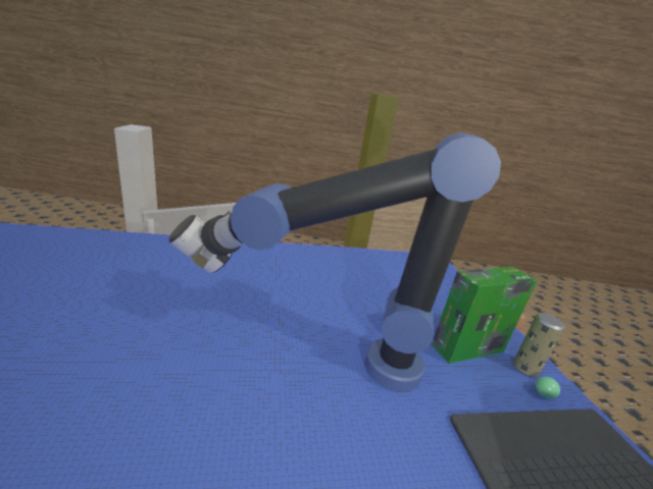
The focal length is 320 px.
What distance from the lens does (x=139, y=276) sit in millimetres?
821

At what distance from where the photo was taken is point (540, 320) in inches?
25.68

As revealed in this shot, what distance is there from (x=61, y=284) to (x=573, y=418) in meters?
1.104

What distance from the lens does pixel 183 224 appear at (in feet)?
2.115

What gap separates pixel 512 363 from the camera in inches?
28.39

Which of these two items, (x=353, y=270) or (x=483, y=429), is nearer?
(x=483, y=429)

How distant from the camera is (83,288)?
74.5 centimetres

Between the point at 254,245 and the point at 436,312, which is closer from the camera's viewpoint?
the point at 254,245

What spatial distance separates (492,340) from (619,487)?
0.284m

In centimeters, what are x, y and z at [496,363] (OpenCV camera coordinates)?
(37.7, 26.4, 71.3)

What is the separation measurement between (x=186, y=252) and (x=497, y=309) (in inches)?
25.33

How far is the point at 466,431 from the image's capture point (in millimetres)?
531

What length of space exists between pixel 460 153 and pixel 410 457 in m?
0.455

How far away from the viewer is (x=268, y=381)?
0.581 metres

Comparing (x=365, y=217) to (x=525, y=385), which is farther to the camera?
(x=365, y=217)

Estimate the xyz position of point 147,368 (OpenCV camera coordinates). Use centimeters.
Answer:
(-31.7, 22.0, 57.0)

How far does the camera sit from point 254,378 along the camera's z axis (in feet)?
1.911
